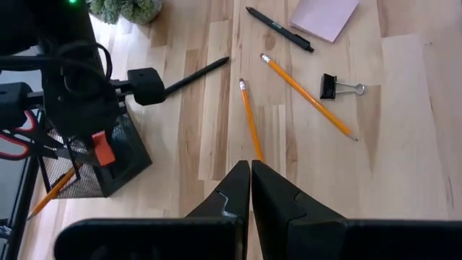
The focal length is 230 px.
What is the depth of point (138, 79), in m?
0.266
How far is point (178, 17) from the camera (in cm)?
45.0
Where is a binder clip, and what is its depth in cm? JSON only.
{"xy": [329, 83], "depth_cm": 32.4}
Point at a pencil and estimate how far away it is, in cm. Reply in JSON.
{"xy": [328, 114], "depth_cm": 31.7}
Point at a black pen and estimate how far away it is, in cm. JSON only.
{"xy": [294, 38], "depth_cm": 35.5}
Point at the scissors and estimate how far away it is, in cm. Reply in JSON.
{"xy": [45, 147], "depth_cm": 33.0}
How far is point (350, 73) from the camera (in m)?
0.324
